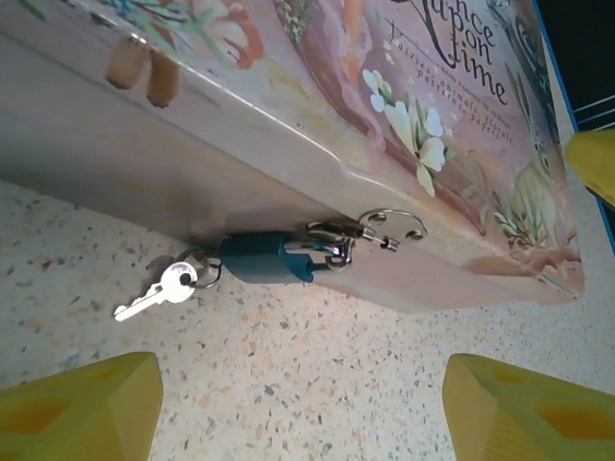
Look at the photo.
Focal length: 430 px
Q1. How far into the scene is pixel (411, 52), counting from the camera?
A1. About 129mm.

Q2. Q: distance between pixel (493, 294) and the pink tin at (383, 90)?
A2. About 104mm.

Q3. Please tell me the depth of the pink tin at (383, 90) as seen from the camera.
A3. About 114mm.

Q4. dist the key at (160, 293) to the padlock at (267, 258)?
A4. About 41mm.

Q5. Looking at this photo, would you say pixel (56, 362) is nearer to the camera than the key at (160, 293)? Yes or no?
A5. Yes.

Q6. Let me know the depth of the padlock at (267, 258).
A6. About 134mm.

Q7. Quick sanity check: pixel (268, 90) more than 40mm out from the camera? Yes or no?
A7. Yes.

